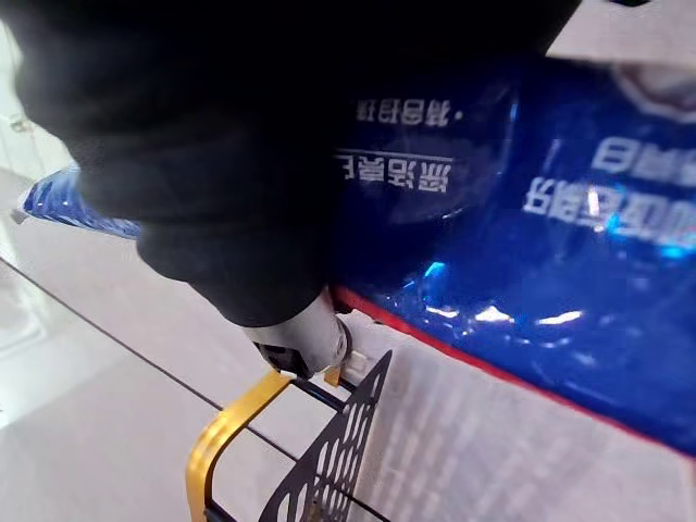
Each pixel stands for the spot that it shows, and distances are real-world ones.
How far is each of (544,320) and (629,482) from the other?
21.3 cm

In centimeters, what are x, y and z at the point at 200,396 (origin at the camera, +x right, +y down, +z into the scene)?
(-17.0, 15.1, 40.6)

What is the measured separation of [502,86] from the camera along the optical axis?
5.7 cm

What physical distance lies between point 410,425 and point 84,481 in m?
0.498

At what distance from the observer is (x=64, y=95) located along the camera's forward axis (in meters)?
0.051

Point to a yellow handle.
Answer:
[224,434]

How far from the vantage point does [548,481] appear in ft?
0.712

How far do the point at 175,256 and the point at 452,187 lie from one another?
0.208ft

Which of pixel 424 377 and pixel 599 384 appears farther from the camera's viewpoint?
pixel 424 377

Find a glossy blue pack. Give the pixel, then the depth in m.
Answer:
(543, 271), 0.063 m

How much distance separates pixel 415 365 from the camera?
24.1 centimetres

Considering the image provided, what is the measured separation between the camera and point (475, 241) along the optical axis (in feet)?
0.227

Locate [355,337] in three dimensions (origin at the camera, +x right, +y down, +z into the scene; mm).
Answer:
(13, 51, 263)

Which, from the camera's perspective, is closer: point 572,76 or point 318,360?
point 572,76

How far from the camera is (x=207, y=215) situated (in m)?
0.062

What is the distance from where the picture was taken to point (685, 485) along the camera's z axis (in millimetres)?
174

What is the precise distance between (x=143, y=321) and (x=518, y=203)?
46.0 centimetres

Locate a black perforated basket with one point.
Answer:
(326, 458)

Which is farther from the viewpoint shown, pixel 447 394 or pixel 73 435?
pixel 73 435

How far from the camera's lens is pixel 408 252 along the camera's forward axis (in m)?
0.078
